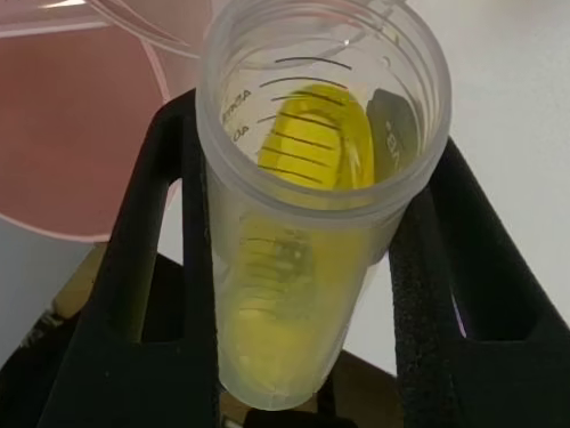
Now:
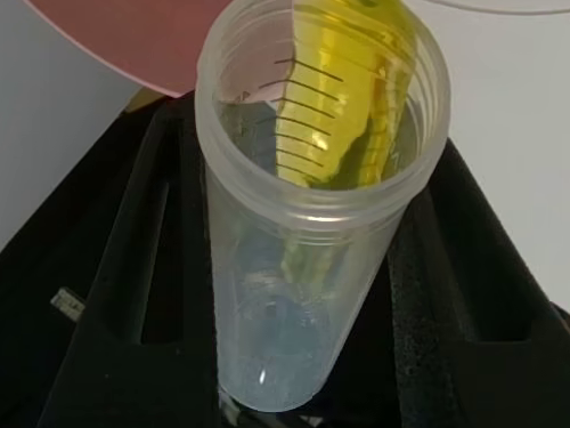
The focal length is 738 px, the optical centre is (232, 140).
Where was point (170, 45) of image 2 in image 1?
[71, 196]
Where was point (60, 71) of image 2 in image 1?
out of view
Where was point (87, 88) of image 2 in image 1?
[10, 275]
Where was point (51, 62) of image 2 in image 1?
out of view
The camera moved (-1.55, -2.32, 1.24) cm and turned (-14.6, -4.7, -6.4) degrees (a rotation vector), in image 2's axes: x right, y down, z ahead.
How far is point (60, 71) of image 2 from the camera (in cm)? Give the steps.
Match in image 1: out of view, so can't triangulate
Depth ~ 59.6 cm
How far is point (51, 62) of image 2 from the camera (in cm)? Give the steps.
Match in image 1: out of view, so can't triangulate
Depth ~ 57.5 cm
